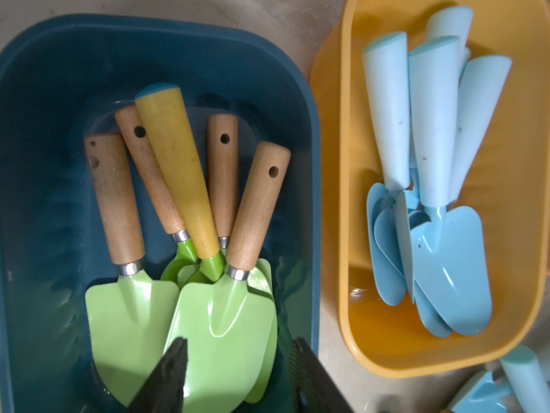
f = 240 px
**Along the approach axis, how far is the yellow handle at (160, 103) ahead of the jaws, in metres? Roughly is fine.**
Roughly 0.07 m ahead of the tips.

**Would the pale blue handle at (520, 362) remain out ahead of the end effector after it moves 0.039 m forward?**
Yes

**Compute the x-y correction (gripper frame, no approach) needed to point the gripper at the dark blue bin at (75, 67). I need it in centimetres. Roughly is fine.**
Go 9 cm left and 9 cm up.

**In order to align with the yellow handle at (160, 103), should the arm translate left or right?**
Left!

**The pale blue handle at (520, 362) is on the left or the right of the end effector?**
Should be right.

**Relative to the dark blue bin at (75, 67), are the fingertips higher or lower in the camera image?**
In the camera image, the fingertips appear lower than the dark blue bin at (75, 67).

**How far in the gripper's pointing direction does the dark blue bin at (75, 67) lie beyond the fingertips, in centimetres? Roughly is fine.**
9 cm ahead.

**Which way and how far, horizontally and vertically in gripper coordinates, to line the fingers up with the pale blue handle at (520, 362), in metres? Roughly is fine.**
It's 0.24 m right and 0.12 m down.

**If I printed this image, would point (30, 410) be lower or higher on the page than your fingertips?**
Point (30, 410) is lower in the image.

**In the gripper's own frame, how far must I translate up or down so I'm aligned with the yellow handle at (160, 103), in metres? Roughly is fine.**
The gripper should go 0.08 m up.

